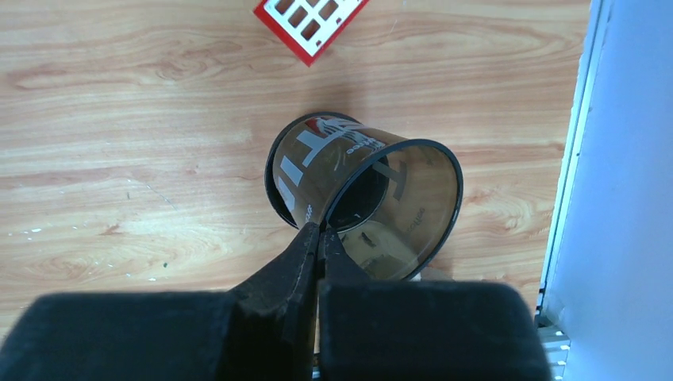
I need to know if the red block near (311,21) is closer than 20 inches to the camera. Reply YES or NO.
YES.

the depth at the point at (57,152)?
About 331 millimeters.

